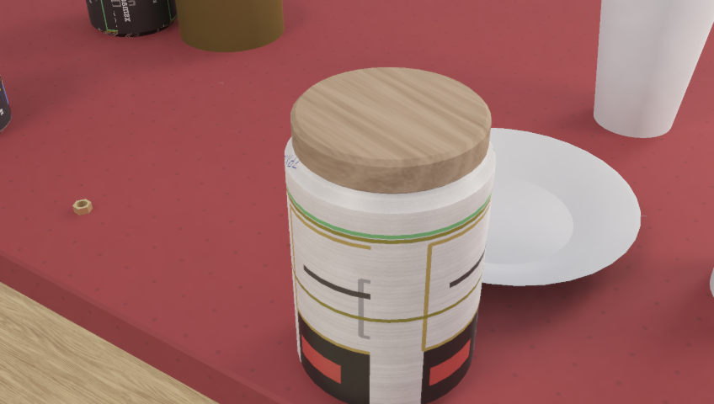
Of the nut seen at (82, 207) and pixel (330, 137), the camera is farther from the nut seen at (82, 207).
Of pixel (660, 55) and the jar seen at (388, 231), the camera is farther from pixel (660, 55).
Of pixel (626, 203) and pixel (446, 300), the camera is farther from pixel (626, 203).
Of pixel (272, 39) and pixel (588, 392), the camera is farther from pixel (272, 39).
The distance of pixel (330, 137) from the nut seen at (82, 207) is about 24.7 centimetres.
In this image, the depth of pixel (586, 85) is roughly 61.8 centimetres.
